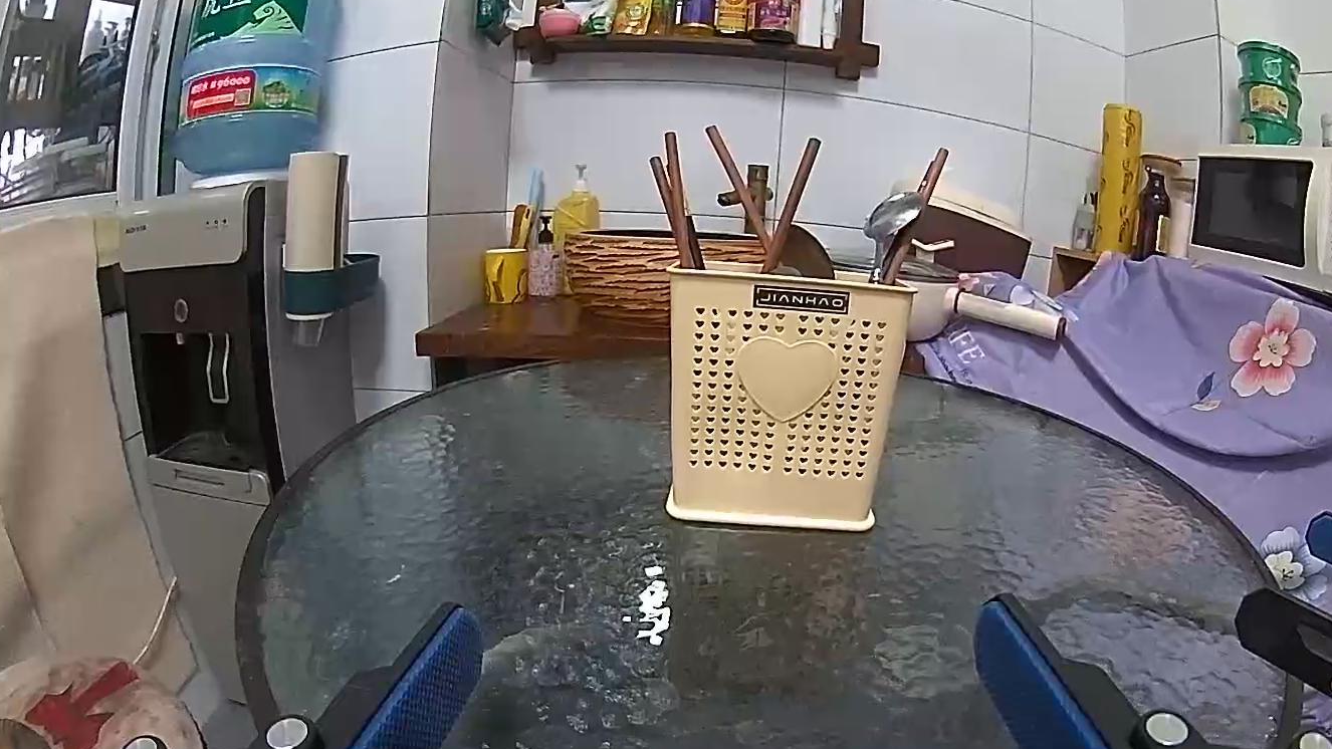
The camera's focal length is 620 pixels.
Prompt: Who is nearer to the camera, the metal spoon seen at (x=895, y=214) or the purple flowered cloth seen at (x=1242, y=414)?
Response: the metal spoon

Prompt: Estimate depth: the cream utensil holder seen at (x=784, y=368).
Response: 350 millimetres

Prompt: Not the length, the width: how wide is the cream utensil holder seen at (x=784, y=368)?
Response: 131 millimetres

